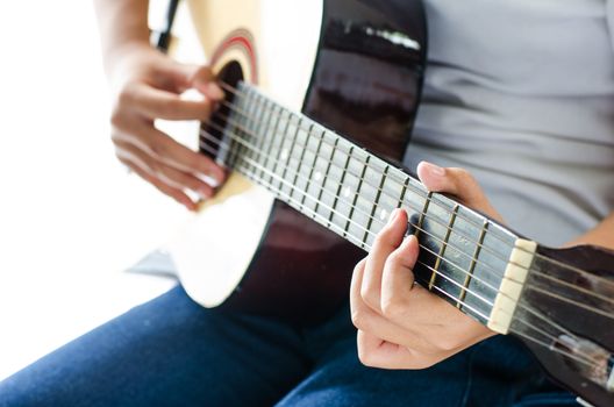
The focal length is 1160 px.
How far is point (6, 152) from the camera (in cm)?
160.8
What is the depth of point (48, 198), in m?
1.590
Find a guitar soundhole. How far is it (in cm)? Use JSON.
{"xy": [221, 116], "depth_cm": 121.2}
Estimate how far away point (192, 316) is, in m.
1.195
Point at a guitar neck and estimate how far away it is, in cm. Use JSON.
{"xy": [370, 204], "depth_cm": 92.1}
